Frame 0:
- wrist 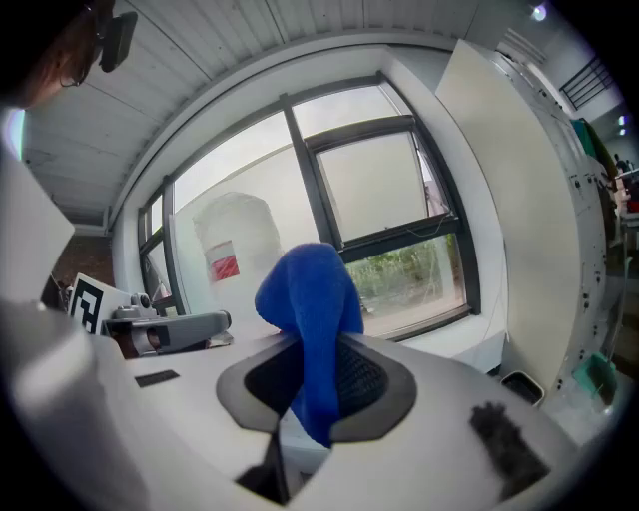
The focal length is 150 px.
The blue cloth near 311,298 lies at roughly 0.09 m from the camera.
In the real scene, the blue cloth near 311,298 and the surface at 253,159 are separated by 1.45 m, point to point.
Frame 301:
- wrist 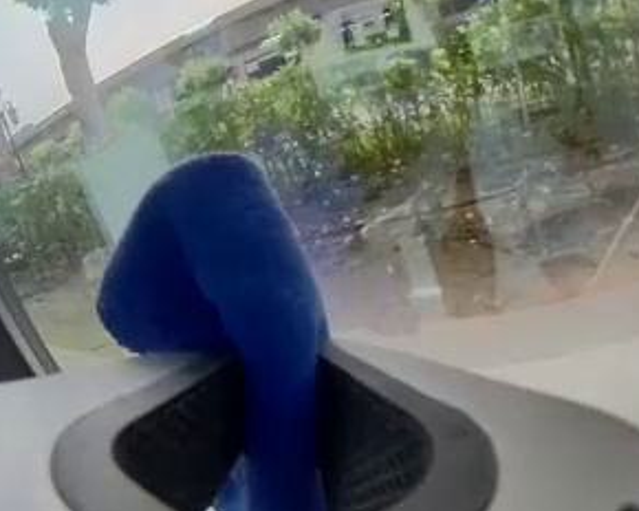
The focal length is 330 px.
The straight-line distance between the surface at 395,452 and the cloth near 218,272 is 0.06 m.
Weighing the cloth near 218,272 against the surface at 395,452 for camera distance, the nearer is the surface at 395,452.
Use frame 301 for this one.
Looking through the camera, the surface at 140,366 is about 0.08 m away.
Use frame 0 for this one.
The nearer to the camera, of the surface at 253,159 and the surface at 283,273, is the surface at 283,273.
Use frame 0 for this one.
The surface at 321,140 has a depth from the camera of 0.96 m.
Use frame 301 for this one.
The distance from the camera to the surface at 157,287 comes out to 0.10 m.
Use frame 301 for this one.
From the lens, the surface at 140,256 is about 0.10 m away.
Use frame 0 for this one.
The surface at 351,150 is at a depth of 1.04 m.
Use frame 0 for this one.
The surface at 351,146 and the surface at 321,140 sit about 0.26 m from each other.
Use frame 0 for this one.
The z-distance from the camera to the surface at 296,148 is 0.95 m.
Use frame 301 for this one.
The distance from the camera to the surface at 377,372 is 0.09 m.
